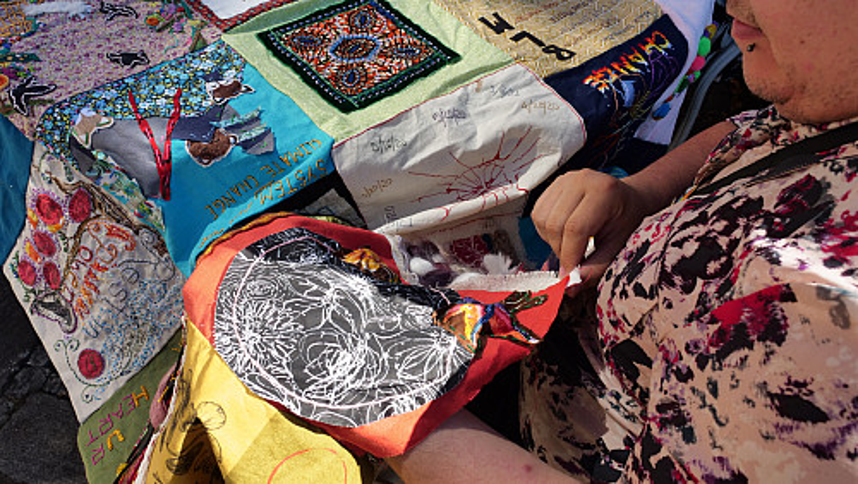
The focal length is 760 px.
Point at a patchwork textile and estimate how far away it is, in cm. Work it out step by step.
Pixel: (354, 328)
Endpoints: (186, 287), (522, 356)
Apparent size = √((522 - 186)² + (356 - 287)²) = 343 px
Real size ≈ 28.8 cm
Depth = focal length · real size / apparent size = 760 · 28.8 / 343 = 63.8 cm
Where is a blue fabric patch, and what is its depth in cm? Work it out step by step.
Pixel: (242, 172)
Endpoints: (167, 242), (304, 114)
Apparent size = √((304 - 167)² + (242 - 114)²) = 187 px
Real size ≈ 19.1 cm
Depth = focal length · real size / apparent size = 760 · 19.1 / 187 = 77.6 cm
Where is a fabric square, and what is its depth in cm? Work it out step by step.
Pixel: (460, 153)
Endpoints: (350, 191), (575, 110)
Apparent size = √((575 - 350)² + (191 - 110)²) = 239 px
Real size ≈ 26.1 cm
Depth = focal length · real size / apparent size = 760 · 26.1 / 239 = 83.0 cm
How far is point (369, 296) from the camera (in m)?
0.657
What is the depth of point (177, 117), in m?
0.767
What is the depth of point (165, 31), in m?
0.896
